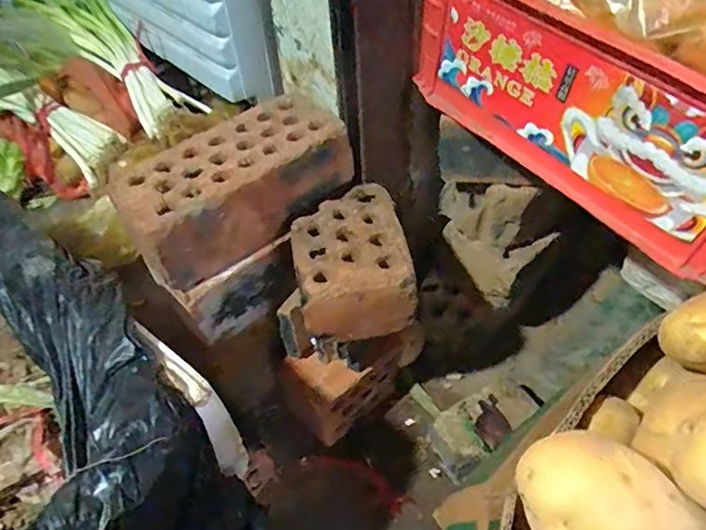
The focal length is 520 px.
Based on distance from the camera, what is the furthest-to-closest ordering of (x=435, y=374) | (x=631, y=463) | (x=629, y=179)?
(x=435, y=374) → (x=629, y=179) → (x=631, y=463)

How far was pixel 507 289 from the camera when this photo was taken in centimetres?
61.2

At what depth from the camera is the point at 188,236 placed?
468 millimetres

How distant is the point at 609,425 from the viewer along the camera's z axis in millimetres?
346

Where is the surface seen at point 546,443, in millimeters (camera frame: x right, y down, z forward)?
(109, 100, 292)

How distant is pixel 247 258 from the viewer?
533 mm

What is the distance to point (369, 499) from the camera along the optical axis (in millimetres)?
604

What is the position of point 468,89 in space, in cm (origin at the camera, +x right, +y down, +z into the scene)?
(10.7, -16.3, 48.1)

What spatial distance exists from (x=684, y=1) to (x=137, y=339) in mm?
432

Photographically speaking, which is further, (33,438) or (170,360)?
(33,438)

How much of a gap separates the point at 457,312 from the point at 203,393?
0.40 meters

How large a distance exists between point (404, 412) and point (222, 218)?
35.0 cm

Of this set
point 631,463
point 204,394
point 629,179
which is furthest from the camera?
point 629,179

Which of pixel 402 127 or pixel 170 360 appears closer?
pixel 170 360

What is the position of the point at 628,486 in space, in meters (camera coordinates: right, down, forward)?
(0.140, 0.113, 0.264)

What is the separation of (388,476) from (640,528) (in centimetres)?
39.7

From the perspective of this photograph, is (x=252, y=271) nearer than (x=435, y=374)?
Yes

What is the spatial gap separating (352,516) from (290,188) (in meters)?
0.38

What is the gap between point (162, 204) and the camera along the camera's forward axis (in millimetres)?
456

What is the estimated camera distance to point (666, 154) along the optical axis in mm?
371

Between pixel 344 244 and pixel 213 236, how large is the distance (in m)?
0.12

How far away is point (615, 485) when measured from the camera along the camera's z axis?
0.27 metres

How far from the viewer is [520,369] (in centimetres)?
71.2
